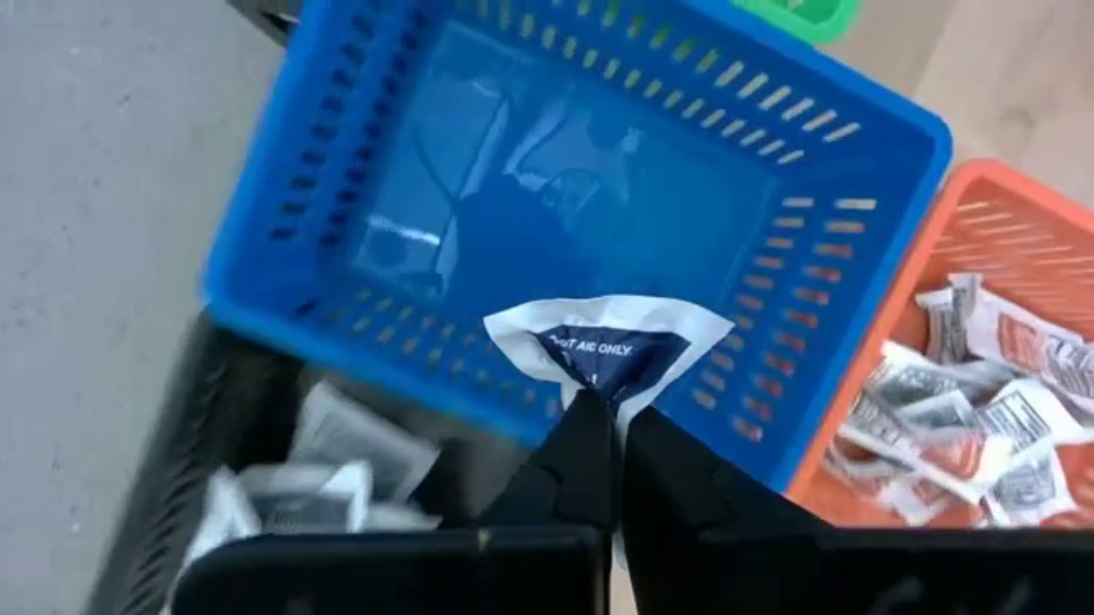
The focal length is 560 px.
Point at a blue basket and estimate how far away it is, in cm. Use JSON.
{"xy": [522, 151], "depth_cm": 18.1}
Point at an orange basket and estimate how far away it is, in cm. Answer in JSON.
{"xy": [1004, 229], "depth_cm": 15.5}
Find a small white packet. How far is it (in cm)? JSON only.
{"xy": [587, 357], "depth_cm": 10.2}
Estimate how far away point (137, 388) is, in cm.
18.9
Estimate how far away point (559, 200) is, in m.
0.18
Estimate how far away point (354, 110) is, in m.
0.15
